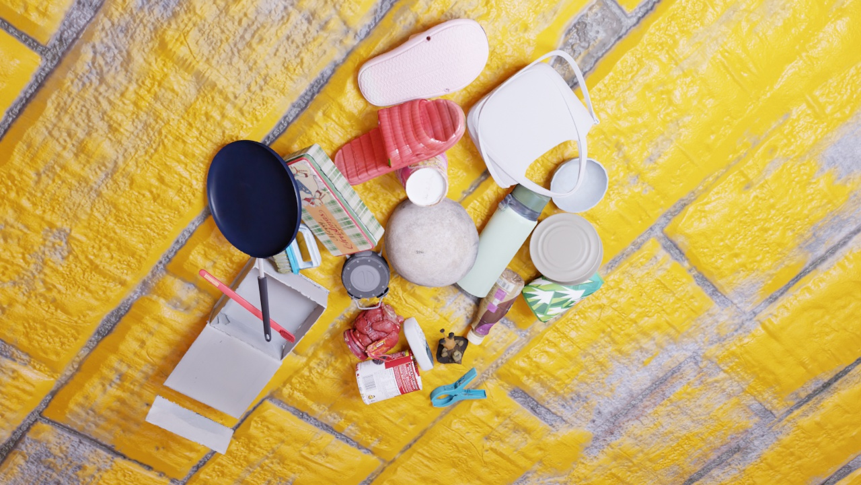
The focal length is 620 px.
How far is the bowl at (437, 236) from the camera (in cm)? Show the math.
Opposite edges: (383, 242), (478, 242)
Actual size ≈ 16.9 cm
Size in the image = 478 − 383 = 95 px
Distance from the camera = focal length × actual size ÷ size in the image = 620 × 16.9 ÷ 95 = 110.3 cm
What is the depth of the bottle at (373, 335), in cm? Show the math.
Opposite edges: (394, 310), (354, 354)
Actual size ≈ 11.6 cm
Size in the image = √((394 − 354)² + (354 − 310)²) = 59 px
Distance from the camera = focal length × actual size ÷ size in the image = 620 × 11.6 ÷ 59 = 121.9 cm
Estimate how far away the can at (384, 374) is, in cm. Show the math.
Opposite edges: (357, 385), (417, 367)
Actual size ≈ 12.8 cm
Size in the image = √((417 − 357)² + (385 − 367)²) = 63 px
Distance from the camera = focal length × actual size ÷ size in the image = 620 × 12.8 ÷ 63 = 126.0 cm
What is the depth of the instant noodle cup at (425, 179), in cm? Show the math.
Opposite edges: (398, 178), (447, 161)
Actual size ≈ 8.9 cm
Size in the image = √((447 − 398)² + (178 − 161)²) = 52 px
Distance from the camera = focal length × actual size ÷ size in the image = 620 × 8.9 ÷ 52 = 106.1 cm
